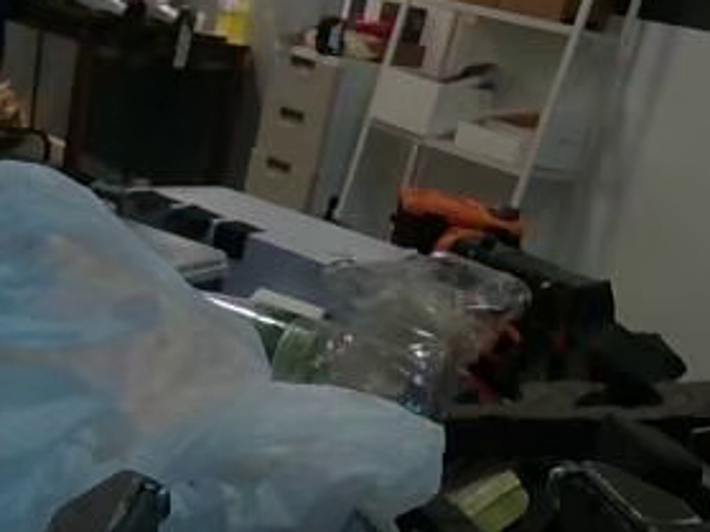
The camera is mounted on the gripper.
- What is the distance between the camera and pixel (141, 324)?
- 250 millimeters.
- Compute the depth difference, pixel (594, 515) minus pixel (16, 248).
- About -139 millimeters.
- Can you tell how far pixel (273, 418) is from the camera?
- Roughly 247 millimeters.
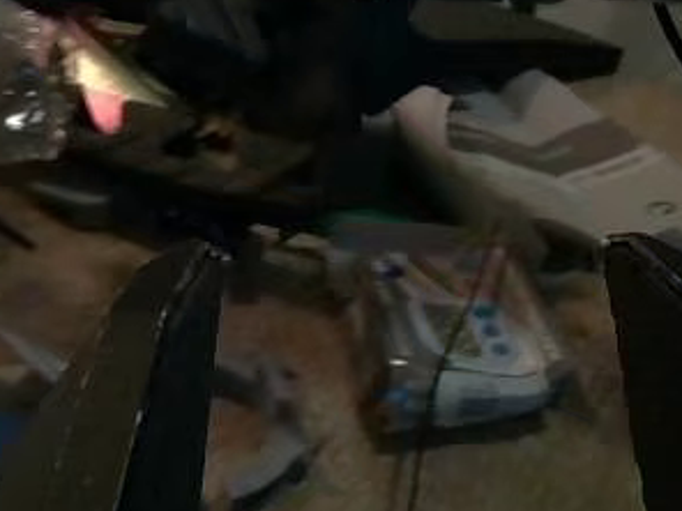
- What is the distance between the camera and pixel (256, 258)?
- 350 millimeters.
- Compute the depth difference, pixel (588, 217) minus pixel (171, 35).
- About 163 millimeters.
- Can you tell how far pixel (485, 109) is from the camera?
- Roughly 507 millimeters.
